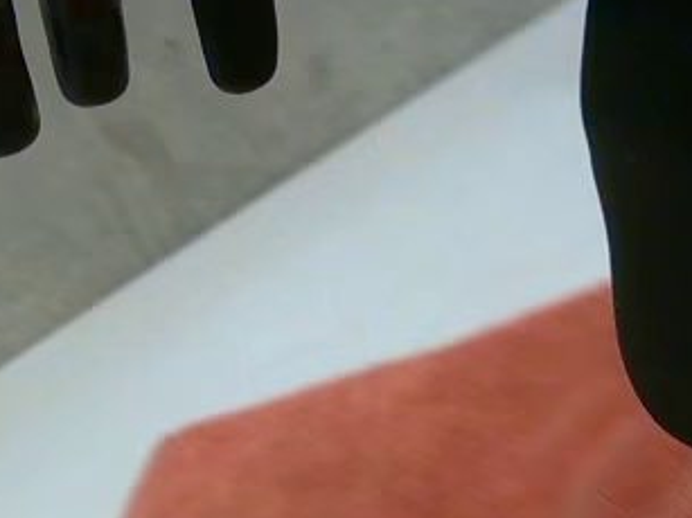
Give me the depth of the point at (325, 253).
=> Along the camera's viewing axis, the point at (325, 253) is 23.3 inches out.
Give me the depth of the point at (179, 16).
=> Along the camera's viewing axis, the point at (179, 16) is 29.2 inches out.
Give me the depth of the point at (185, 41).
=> Along the camera's viewing axis, the point at (185, 41) is 29.4 inches out.
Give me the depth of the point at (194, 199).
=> Along the camera's viewing axis, the point at (194, 199) is 30.2 inches out.
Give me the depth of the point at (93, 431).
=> Along the camera's viewing axis, the point at (93, 431) is 19.4 inches out.
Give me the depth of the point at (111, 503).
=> Along the camera's viewing axis, the point at (111, 503) is 16.1 inches out.
